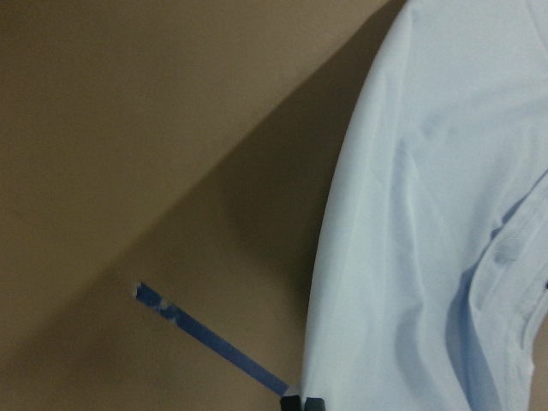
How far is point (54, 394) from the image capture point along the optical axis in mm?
231

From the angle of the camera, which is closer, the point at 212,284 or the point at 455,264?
the point at 212,284

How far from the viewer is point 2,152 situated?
0.21 meters

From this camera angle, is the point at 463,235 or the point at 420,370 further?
the point at 463,235

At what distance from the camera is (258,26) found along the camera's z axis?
9.92 inches

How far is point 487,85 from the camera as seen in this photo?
0.34 m

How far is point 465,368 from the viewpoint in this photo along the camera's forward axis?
34.8 centimetres

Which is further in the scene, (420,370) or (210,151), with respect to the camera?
(420,370)

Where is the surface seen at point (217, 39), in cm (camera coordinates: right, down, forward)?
(-3.5, -10.2, 24.3)

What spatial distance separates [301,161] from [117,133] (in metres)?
0.12

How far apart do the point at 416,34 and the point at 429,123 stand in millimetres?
67

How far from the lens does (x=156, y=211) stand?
240 mm

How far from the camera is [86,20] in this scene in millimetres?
210

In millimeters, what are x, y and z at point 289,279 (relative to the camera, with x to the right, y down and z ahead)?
(11, 52, 287)

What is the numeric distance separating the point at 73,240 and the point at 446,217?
28.1 cm

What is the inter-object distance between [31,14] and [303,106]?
0.16 meters

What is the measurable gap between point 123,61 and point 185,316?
15.8cm

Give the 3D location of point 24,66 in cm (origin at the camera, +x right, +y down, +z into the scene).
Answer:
(-12.8, -7.2, 20.2)

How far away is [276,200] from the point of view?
0.28 m

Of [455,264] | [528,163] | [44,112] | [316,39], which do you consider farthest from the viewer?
[528,163]

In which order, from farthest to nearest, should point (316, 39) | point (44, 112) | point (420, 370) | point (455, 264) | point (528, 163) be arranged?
point (528, 163)
point (455, 264)
point (420, 370)
point (316, 39)
point (44, 112)

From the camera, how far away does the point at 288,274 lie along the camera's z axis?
0.938 feet

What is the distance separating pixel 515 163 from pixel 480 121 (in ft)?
0.21
